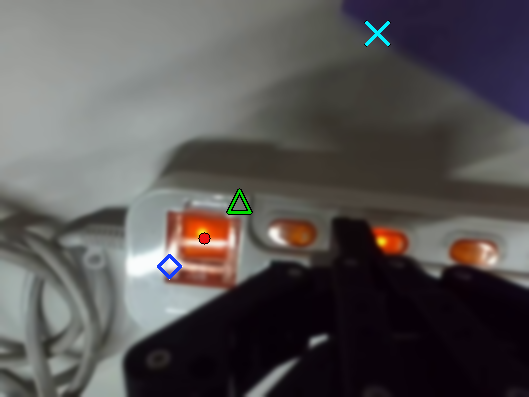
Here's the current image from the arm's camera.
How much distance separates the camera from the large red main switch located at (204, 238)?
Approx. 18.3 cm
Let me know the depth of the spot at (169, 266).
Approx. 18.6 cm
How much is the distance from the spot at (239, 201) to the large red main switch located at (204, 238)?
Approx. 2.4 cm
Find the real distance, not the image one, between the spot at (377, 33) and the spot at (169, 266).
Approx. 14.8 cm
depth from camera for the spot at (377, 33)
Approx. 19.4 cm
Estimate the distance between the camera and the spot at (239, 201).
Approx. 17.8 cm
